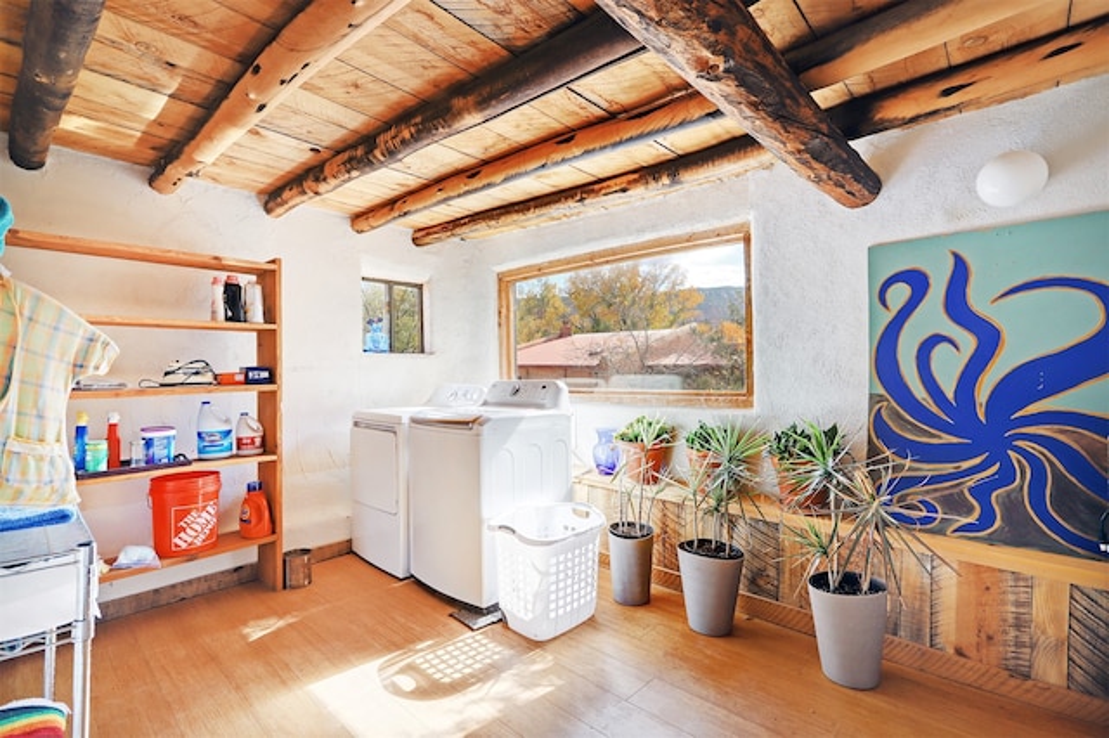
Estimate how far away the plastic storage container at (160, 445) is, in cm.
231.2
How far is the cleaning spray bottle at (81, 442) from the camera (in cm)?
213.5
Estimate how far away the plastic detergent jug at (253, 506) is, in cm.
262.9
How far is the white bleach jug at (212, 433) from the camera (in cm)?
251.4
